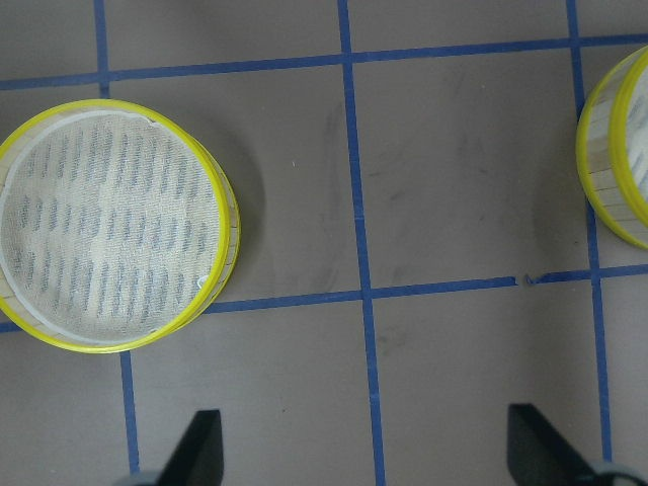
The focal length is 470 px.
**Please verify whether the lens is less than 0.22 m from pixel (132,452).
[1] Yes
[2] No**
2

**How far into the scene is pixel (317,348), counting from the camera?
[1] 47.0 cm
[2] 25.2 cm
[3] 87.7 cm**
1

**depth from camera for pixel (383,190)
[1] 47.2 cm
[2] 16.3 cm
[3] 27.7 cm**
1

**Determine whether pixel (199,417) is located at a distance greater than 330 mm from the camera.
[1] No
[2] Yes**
1

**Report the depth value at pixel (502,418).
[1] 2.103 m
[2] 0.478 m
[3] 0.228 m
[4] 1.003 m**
2

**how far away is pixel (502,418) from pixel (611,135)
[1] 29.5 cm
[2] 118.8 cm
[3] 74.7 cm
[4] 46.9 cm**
1

